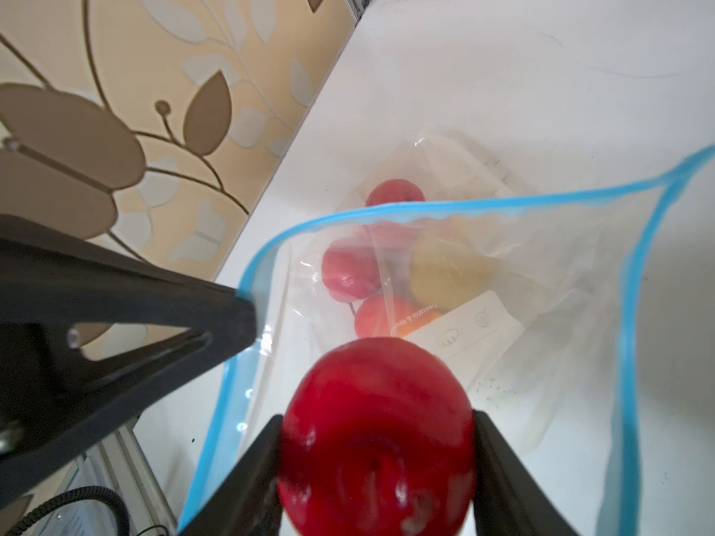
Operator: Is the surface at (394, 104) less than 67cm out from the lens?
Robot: Yep.
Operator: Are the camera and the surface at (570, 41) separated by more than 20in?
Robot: Nope.
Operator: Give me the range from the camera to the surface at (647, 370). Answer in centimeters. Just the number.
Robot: 18.4
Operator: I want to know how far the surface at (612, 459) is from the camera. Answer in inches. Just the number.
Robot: 7.1
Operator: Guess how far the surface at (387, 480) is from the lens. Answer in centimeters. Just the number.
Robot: 7.1
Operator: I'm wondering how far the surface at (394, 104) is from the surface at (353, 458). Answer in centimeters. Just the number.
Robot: 39.1
